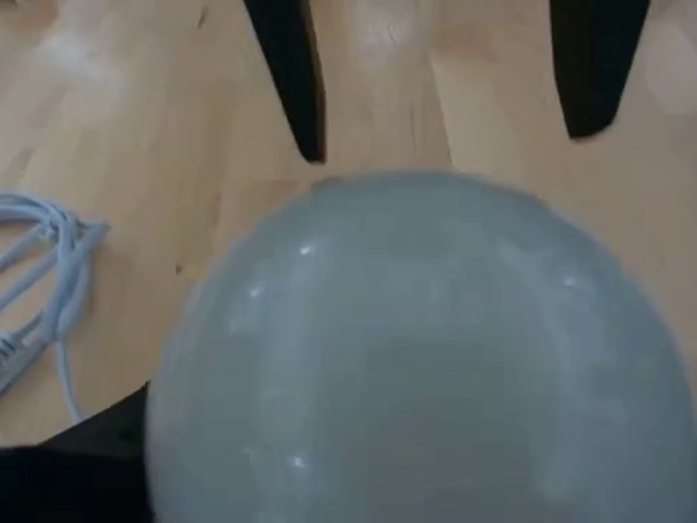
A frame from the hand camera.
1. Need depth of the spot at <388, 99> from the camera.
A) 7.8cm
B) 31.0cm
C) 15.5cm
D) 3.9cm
B)
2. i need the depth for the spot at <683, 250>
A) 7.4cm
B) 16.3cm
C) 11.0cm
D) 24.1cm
D)
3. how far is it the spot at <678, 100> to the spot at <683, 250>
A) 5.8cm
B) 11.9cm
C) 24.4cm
B)
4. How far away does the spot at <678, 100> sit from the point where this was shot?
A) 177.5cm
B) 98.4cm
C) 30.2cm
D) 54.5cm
C)
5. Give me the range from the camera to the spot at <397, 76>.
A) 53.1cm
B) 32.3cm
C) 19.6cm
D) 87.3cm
B)
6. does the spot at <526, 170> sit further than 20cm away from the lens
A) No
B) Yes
B)
